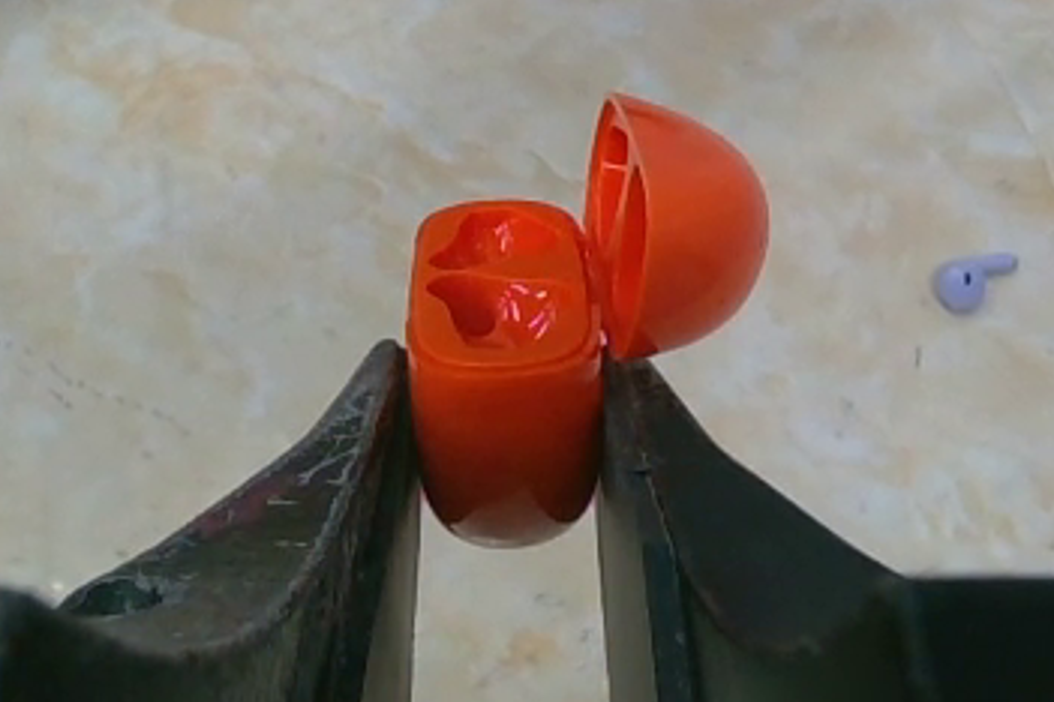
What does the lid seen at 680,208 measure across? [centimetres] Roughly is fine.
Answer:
2 centimetres
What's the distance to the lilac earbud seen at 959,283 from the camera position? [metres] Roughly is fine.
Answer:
0.38 metres
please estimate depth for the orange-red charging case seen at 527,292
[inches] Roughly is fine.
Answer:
5 inches
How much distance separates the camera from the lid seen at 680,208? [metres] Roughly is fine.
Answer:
0.12 metres
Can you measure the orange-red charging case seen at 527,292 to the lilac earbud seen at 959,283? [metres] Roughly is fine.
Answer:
0.28 metres
